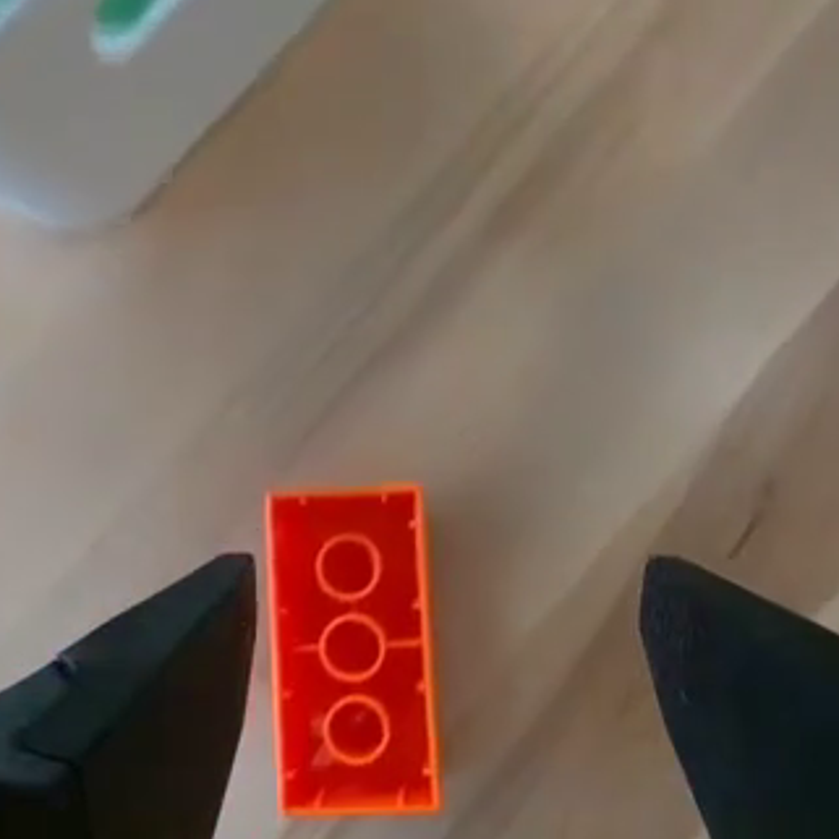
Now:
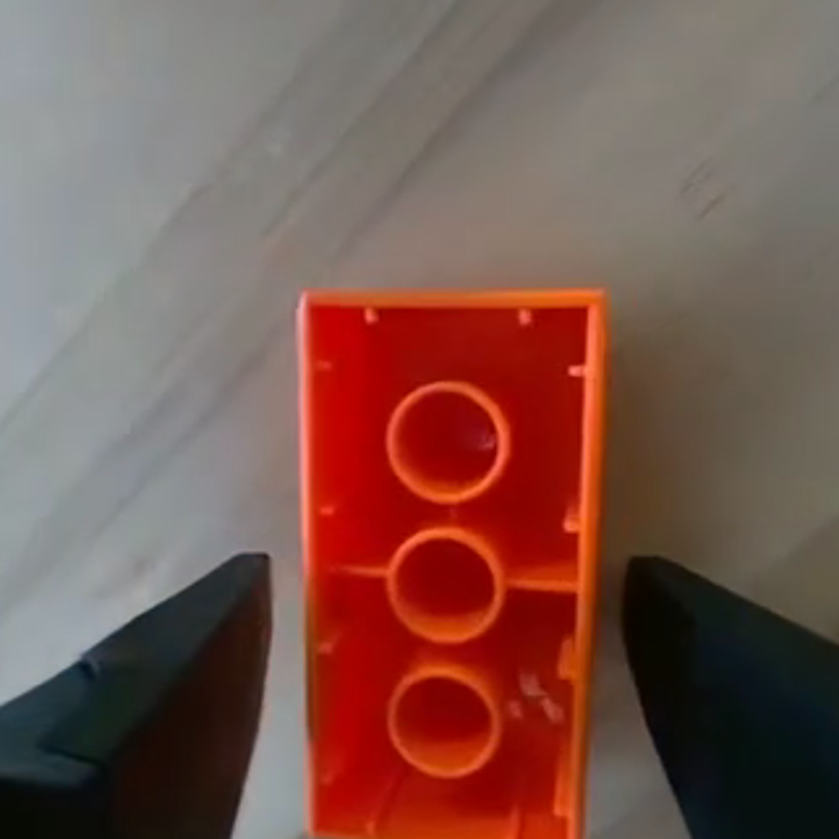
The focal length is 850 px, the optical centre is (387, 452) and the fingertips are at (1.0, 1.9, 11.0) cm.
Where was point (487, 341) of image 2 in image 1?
[365, 511]
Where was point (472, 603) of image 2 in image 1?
[367, 658]
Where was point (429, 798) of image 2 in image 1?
[351, 780]
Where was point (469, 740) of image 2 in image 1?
[371, 739]
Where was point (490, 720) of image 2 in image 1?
[382, 725]
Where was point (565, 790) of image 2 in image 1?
[428, 759]
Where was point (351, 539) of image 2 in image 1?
[297, 628]
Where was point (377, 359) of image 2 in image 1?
[308, 524]
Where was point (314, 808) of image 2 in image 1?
[283, 796]
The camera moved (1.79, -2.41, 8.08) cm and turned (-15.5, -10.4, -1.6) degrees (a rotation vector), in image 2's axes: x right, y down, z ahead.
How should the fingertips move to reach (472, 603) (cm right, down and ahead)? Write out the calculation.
Match in image 1: (367, 658)
Lens distortion: small
Corrected for the turn = (367, 658) rotated by (15.5, 10.4, 1.6) degrees = (519, 426)
Shift in y = 426 - 603 = -177 px
Pixels from centre = 426 - 452 = -26 px
Depth = (focal length * move down - pixels from centre * move ahead) / shift = (850 * (-2.41) - (-26) * 8.08) / (-177) = (-2048.5 - (-210.08)) / (-177) = -1838.42 / (-177) = 10.4 cm
Right of the camera = (x - centre x) * depth / focal length = (472 - 387) * 10.4 / 850 = 1.0 cm
Down from the camera = (y - centre y) * depth / focal length = (603 - 452) * 10.4 / 850 = 1.8 cm
From the fingertips = (right, down, depth) - fingertips = (1.0, 1.8, 10.4) - (1.0, 1.9, 11.0) = (0.0, -0.1, -0.6) cm
Would closing now pinch that exact spot? yes
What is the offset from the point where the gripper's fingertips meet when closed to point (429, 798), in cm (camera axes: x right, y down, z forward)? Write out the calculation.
Match in image 1: (351, 780)
Lens distortion: small
Corrected for the turn = (351, 780) rotated by (15.5, 10.4, 1.6) degrees = (499, 537)
Shift in y = 537 - 798 = -261 px
Pixels from centre = 537 - 452 = 85 px
Depth = (focal length * move down - pixels from centre * move ahead) / shift = (850 * (-2.41) - 85 * 8.08) / (-261) = (-2048.5 - 686.8) / (-261) = -2735.3 / (-261) = 10.5 cm
Right of the camera = (x - centre x) * depth / focal length = (429 - 387) * 10.5 / 850 = 0.5 cm
Down from the camera = (y - centre y) * depth / focal length = (798 - 452) * 10.5 / 850 = 4.3 cm
From the fingertips = (right, down, depth) - fingertips = (0.5, 4.3, 10.5) - (1.0, 1.9, 11.0) = (-0.5, 2.4, -0.5) cm
Would closing now pinch that exact spot? no
